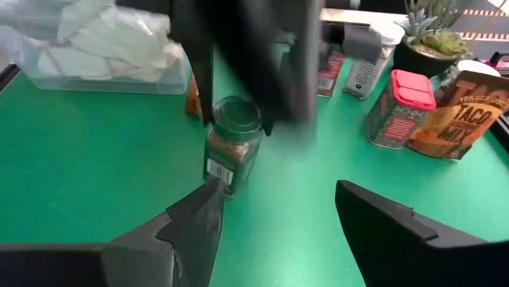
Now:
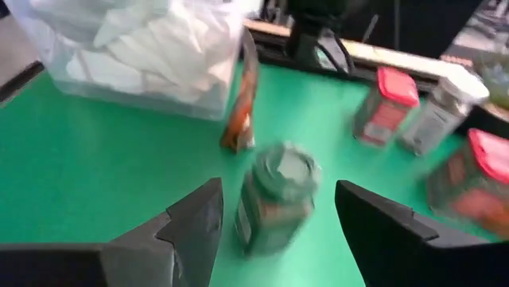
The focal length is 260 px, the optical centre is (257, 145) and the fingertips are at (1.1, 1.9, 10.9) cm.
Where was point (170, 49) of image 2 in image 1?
[125, 36]
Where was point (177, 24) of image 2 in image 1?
[125, 12]
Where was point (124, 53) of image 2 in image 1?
[86, 44]
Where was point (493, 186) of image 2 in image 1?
[408, 112]
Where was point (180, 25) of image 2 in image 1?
[127, 13]
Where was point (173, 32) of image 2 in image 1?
[124, 20]
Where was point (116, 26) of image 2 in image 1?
[73, 21]
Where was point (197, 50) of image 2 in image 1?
[149, 33]
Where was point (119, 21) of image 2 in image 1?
[75, 16]
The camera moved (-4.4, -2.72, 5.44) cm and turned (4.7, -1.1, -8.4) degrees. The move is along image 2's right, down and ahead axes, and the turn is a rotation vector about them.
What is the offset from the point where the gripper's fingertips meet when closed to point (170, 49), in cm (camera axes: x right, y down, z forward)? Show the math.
In image 1: (125, 36)
Lens distortion: small
Without the rotation = (125, 36) rotated by (-4.7, 1.1, 8.4) degrees = (150, 44)
Parallax in x = 150 - 170 = -20 px
Pixels from centre = 150 - 257 = -107 px
Depth = (focal length * move right - pixels from centre * move ahead) / parallax = (260 * (-4.4) - (-107) * 5.44) / (-20) = (-1144 - (-582.08)) / (-20) = -561.92 / (-20) = 28.1 cm
Right of the camera = (x - centre x) * depth / focal length = (170 - 257) * 28.1 / 260 = -9.4 cm
Down from the camera = (y - centre y) * depth / focal length = (49 - 145) * 28.1 / 260 = -10.4 cm
Offset = (right, down, depth) - fingertips = (-9.4, -10.4, 28.1) - (1.1, 1.9, 10.9) = (-10.5, -12.3, 17.2) cm
Would closing now pinch that exact spot? no
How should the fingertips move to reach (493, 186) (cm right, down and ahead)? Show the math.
In image 1: (408, 112)
Lens distortion: small
Without the rotation = (408, 112) rotated by (-4.7, 1.1, 8.4) degrees = (416, 156)
Parallax in x = 416 - 493 = -77 px
Pixels from centre = 416 - 257 = 159 px
Depth = (focal length * move right - pixels from centre * move ahead) / parallax = (260 * (-4.4) - 159 * 5.44) / (-77) = (-1144 - 864.96) / (-77) = -2008.96 / (-77) = 26.1 cm
Right of the camera: about 24.1 cm
Down from the camera: about 4.2 cm
Offset = (right, down, depth) - fingertips = (24.1, 4.2, 26.1) - (1.1, 1.9, 10.9) = (23.0, 2.3, 15.2) cm
Would closing now pinch that exact spot? no
